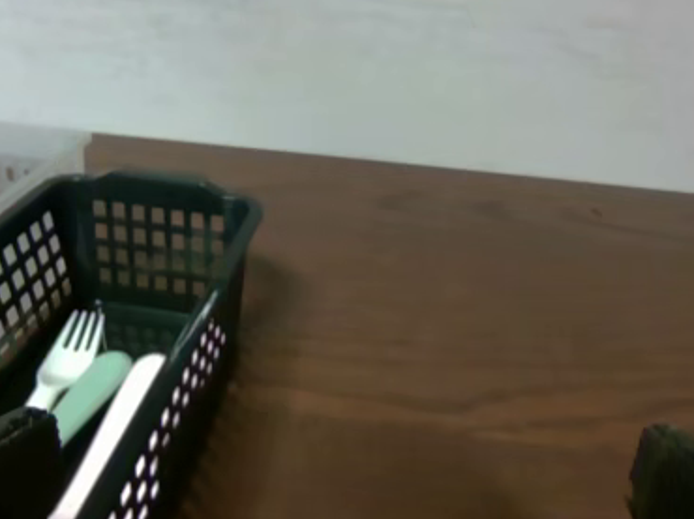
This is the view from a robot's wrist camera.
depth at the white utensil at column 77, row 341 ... 0.34m
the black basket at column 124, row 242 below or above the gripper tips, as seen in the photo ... above
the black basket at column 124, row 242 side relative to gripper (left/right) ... left
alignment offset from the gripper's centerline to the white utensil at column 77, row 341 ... left by 0.15m, then down by 0.12m
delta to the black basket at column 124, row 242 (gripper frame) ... left by 0.13m, then down by 0.08m, then forward by 0.26m
